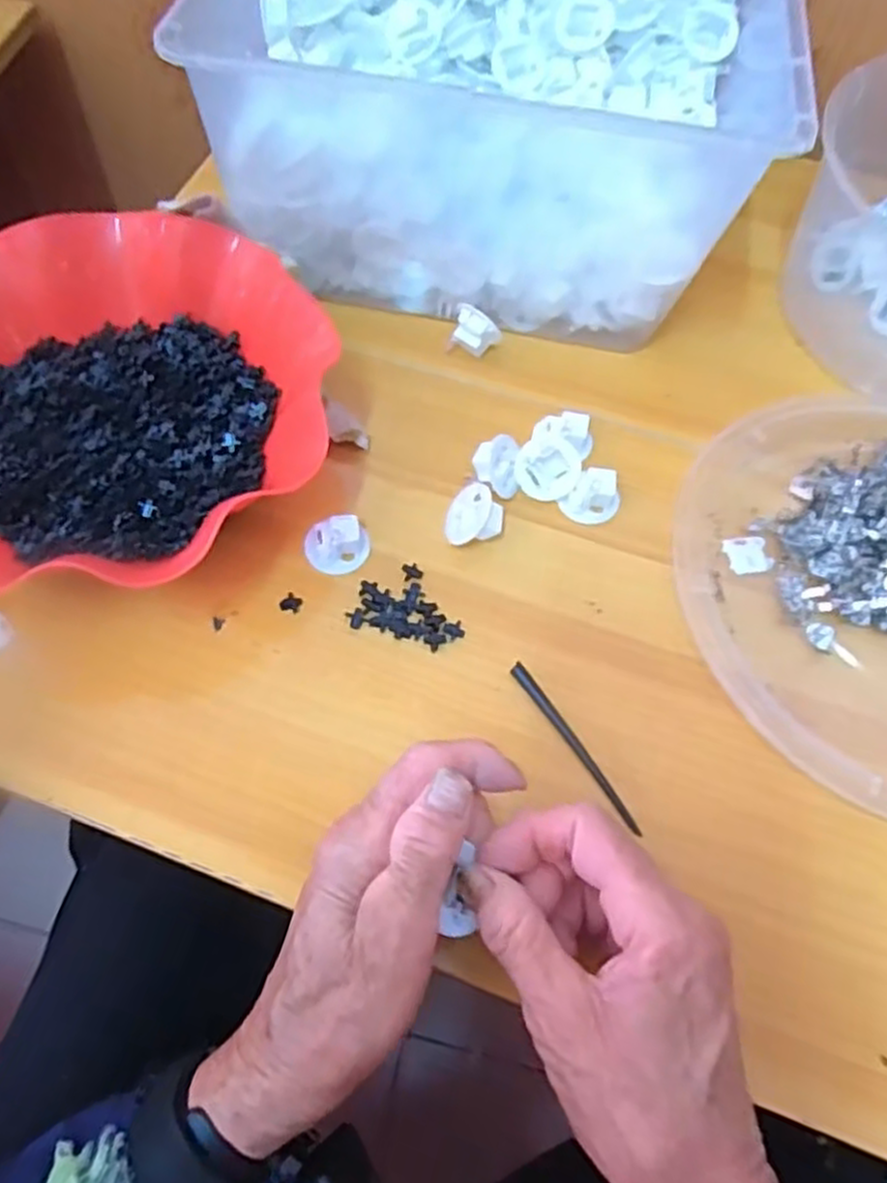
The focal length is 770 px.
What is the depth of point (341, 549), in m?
0.376
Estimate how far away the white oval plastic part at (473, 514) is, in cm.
38.7
